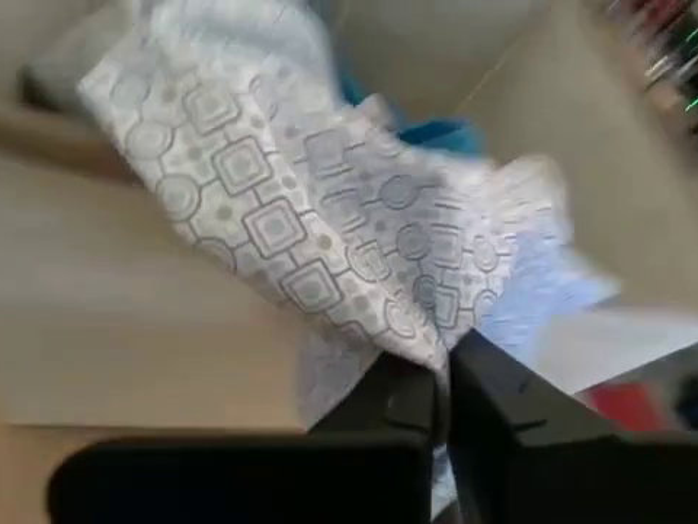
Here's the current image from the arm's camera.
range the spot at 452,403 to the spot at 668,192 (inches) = 9
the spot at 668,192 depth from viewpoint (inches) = 10
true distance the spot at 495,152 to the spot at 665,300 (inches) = 7
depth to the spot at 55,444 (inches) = 9
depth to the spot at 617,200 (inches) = 11
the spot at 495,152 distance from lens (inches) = 15
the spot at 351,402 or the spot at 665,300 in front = spot at 351,402
